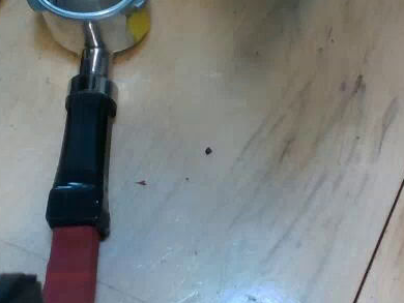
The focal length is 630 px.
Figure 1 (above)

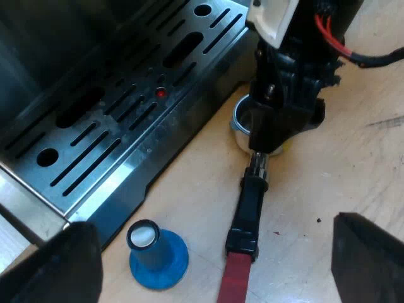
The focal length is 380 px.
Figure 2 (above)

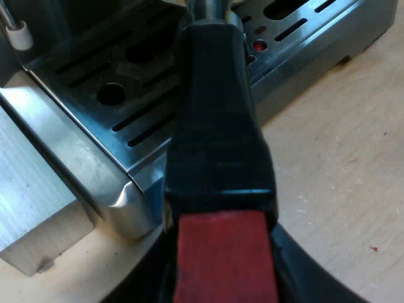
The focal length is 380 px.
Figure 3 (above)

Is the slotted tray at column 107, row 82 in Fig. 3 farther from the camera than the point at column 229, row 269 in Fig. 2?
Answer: No.
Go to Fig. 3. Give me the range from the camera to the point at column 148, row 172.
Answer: ~23.2 cm.
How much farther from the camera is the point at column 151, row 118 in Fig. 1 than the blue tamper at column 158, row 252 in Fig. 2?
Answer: 5.9 cm.
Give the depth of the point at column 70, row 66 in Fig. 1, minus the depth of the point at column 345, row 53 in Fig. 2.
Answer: 11.8 cm.
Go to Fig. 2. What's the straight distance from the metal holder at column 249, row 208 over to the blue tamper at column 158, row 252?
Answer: ~9.0 cm.
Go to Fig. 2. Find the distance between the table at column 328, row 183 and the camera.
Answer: ~36.3 cm.
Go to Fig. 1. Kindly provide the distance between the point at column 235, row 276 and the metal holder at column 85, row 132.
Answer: ~10.4 cm.
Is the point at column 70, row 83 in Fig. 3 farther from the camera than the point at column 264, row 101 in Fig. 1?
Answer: No.
